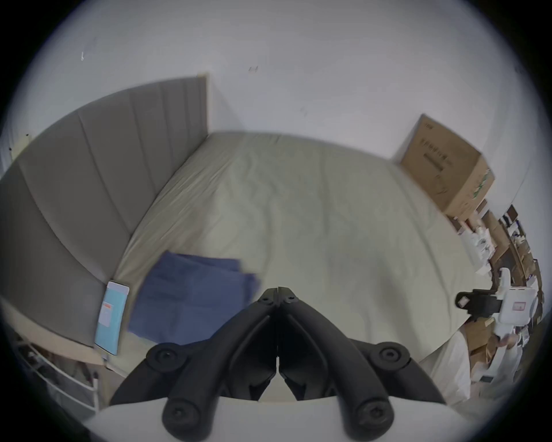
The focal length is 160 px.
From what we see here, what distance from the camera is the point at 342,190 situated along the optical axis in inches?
22.84

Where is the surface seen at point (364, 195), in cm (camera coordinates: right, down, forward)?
(35.1, -10.4, 58.4)

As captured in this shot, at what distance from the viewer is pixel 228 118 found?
852 mm

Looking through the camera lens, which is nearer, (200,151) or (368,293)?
(368,293)

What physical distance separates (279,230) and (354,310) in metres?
0.259

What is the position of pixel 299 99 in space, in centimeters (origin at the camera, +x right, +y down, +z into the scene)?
(13.8, -72.3, 78.7)

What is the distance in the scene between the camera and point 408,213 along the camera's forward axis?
1.872 feet

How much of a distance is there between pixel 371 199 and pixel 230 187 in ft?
1.729

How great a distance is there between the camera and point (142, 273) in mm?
269

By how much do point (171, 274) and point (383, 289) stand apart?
487mm

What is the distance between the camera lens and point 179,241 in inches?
13.46

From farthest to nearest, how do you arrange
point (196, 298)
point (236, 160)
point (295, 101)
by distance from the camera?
point (295, 101)
point (236, 160)
point (196, 298)

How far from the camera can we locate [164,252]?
1.031 ft

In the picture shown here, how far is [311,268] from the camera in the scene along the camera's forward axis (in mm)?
348

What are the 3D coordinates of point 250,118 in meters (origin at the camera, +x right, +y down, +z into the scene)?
(-0.157, -0.634, 0.866)

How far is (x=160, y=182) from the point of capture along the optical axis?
453mm

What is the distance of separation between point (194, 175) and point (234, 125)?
0.569 meters

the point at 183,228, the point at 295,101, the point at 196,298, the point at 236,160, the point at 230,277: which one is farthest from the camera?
the point at 295,101

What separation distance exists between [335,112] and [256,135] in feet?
1.720

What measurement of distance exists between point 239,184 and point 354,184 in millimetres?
459

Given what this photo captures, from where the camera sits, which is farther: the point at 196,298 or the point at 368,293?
the point at 368,293

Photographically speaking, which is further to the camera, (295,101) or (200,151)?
(295,101)

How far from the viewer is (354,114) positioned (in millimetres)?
837
